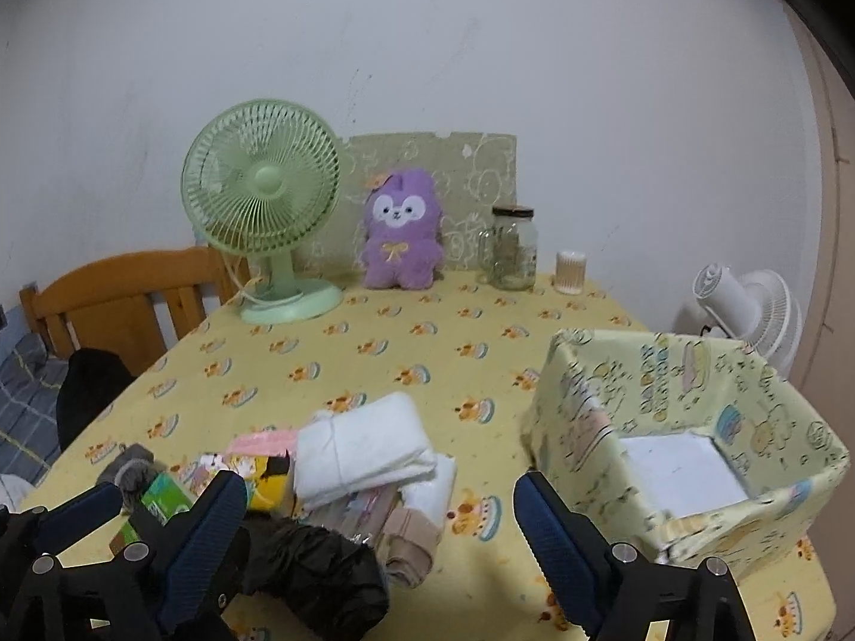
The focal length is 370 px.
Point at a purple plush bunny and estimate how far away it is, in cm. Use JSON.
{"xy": [403, 211], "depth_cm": 57.3}
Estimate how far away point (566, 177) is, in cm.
56.8
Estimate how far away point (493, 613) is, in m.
0.16
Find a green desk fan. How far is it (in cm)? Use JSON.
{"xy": [261, 170], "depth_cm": 38.2}
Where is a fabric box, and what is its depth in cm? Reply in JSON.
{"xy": [606, 388], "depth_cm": 22.0}
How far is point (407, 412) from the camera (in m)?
0.24
